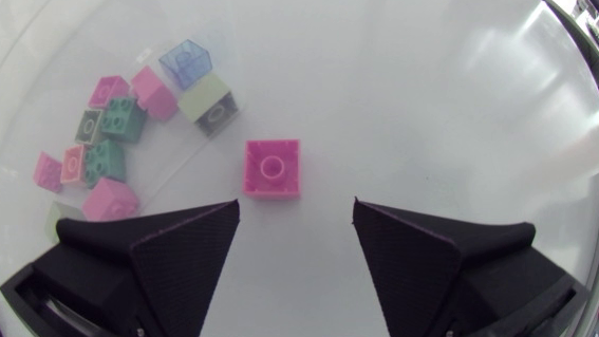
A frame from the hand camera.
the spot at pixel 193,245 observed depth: 7.2 centimetres
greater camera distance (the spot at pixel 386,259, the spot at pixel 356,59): the spot at pixel 356,59
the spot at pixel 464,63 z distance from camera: 26.1 centimetres
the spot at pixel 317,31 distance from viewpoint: 27.6 centimetres
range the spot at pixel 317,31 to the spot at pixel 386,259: 29.2 centimetres
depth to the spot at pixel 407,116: 24.8 centimetres
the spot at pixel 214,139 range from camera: 25.5 centimetres
